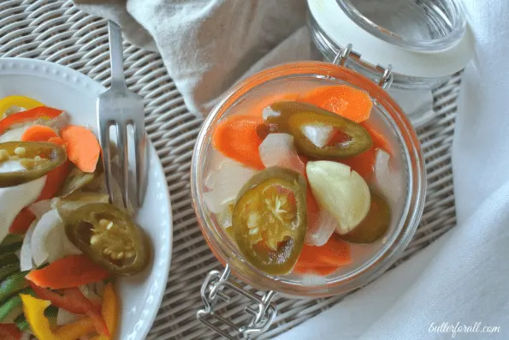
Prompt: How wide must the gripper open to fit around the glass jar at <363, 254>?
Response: 0.11 metres.

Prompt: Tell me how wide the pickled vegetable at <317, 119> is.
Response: 0.02 metres.

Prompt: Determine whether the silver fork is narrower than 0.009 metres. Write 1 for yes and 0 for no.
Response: 0

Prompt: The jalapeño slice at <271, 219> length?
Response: 0.04 metres.

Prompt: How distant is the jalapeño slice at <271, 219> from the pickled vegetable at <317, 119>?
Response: 0.05 metres.

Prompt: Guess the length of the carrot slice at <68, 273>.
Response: 0.04 metres.

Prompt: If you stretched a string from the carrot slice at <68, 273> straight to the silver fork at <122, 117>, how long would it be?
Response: 0.08 metres.

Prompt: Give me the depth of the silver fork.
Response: 0.38 metres.

